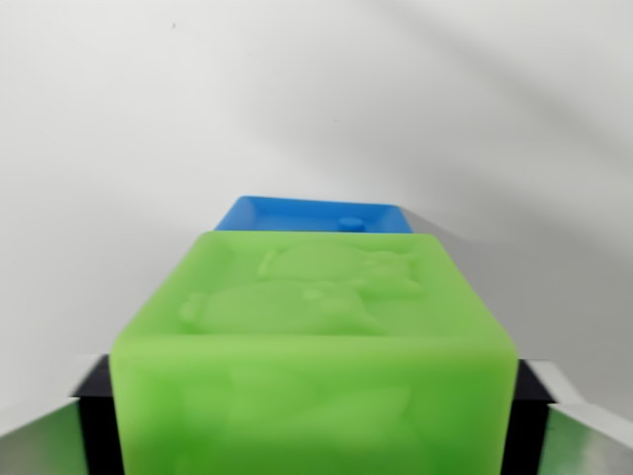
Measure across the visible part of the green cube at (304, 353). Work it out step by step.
Physical size ≈ 5.8 cm
Endpoints: (112, 353), (515, 353)
Size in the image = 515 - 112 = 403 px
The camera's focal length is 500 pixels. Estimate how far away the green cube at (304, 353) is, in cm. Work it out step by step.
Distance = focal length · physical size / size in the image = 500 · 5.8 / 403 = 7.2 cm
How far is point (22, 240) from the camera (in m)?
0.166
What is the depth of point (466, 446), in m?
0.078
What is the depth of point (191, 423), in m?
0.075
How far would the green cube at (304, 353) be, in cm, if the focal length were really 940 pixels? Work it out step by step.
Distance = focal length · physical size / size in the image = 940 · 5.8 / 403 = 13.5 cm
